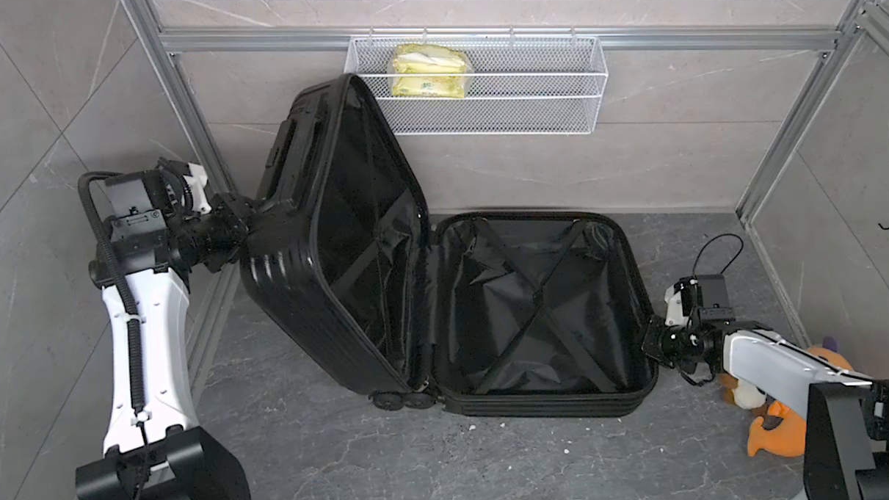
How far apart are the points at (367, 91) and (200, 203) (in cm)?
32.2
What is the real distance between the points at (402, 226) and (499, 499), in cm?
52.6
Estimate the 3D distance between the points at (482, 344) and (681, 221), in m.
0.559
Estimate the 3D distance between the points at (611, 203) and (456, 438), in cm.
66.9
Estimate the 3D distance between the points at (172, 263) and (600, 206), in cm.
96.6
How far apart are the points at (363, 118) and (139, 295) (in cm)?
47.9
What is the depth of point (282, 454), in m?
0.887
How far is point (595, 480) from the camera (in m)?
0.860
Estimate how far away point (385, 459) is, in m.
0.878
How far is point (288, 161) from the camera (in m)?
0.709
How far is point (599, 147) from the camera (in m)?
1.137
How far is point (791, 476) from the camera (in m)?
0.865
